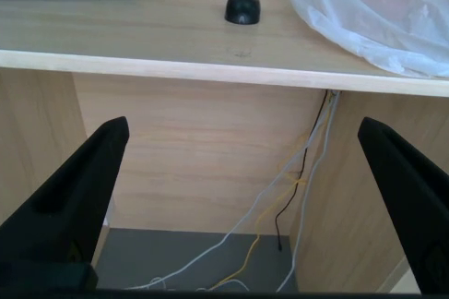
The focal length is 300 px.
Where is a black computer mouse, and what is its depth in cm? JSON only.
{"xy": [243, 6], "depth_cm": 40.0}
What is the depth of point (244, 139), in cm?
89.7
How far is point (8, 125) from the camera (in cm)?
55.2
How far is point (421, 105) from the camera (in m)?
0.484
